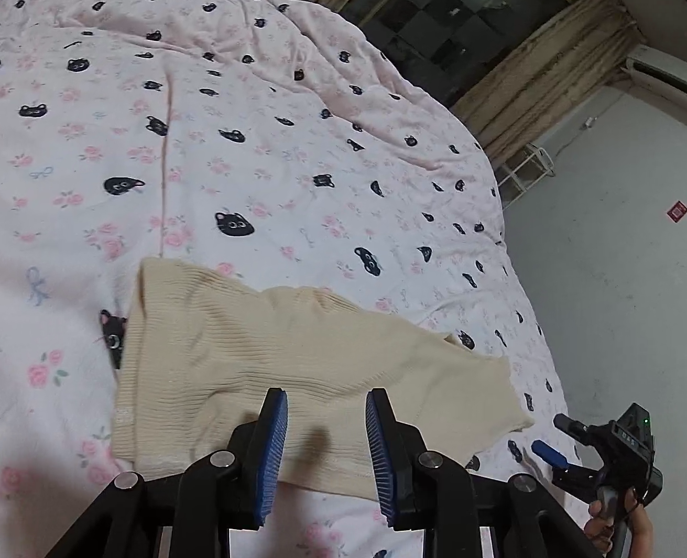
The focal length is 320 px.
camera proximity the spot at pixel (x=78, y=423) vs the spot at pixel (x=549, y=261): the spot at pixel (x=78, y=423)
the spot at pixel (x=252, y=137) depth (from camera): 35.5 centimeters
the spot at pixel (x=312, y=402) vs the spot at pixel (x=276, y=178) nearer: the spot at pixel (x=312, y=402)
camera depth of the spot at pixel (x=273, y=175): 32.4 centimeters
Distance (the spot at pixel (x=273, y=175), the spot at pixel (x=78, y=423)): 29.0 centimeters
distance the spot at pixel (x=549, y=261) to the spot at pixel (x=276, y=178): 174.0 centimeters
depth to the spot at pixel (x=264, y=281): 22.0 centimeters
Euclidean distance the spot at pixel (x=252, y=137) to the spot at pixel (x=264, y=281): 22.7 centimeters
